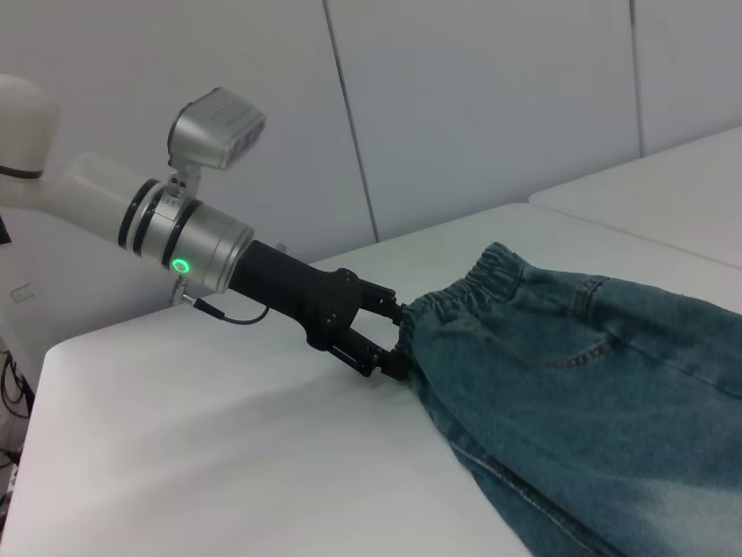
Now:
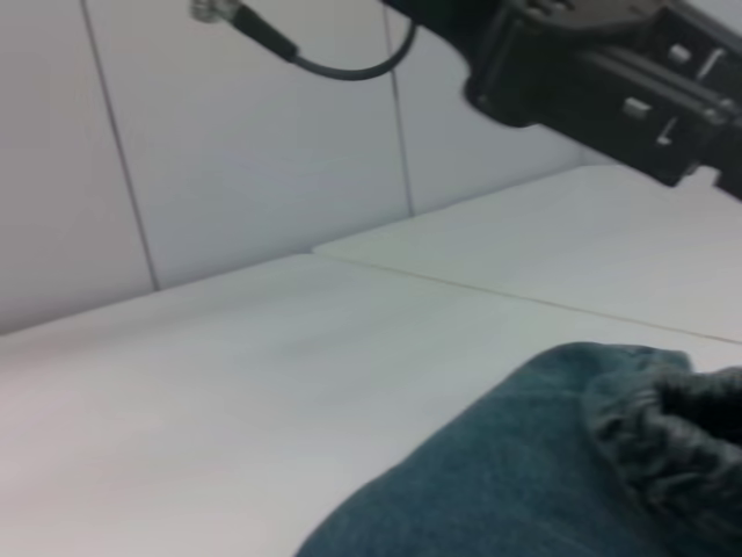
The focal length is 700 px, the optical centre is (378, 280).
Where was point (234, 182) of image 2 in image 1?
[451, 128]
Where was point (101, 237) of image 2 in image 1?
[329, 188]
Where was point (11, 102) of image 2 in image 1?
[249, 67]
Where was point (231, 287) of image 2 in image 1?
[446, 236]
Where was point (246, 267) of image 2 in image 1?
[461, 212]
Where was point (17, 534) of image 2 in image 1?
[273, 497]
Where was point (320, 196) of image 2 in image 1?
[538, 136]
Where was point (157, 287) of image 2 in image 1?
[377, 233]
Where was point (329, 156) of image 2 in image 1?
[550, 92]
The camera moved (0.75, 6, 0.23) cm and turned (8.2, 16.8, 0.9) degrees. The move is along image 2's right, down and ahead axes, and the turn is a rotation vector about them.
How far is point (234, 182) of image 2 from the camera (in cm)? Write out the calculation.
Match in image 1: (451, 128)
Lens distortion: small
Without the rotation = (451, 128) rotated by (-8.2, -16.8, -0.9) degrees = (243, 230)
Disparity in y = 230 − 182 = 48 px
Pixels from centre = 230 − 280 = -50 px
Depth = (focal length × move down − pixels from centre × move ahead) / disparity = (700 × 6 − (-50) × 0.23) / 48 = (4200 − (-11.5)) / 48 = 4211.5 / 48 = 87.7 cm
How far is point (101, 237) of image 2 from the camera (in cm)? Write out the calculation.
Match in image 1: (329, 188)
Lens distortion: small
Without the rotation = (329, 188) rotated by (-8.2, -16.8, -0.9) degrees = (112, 289)
Disparity in y = 289 − 237 = 52 px
Pixels from centre = 289 − 280 = 9 px
Depth = (focal length × move down − pixels from centre × move ahead) / disparity = (700 × 6 − 9 × 0.23) / 52 = (4200 − 2.07) / 52 = 4197.93 / 52 = 80.7 cm
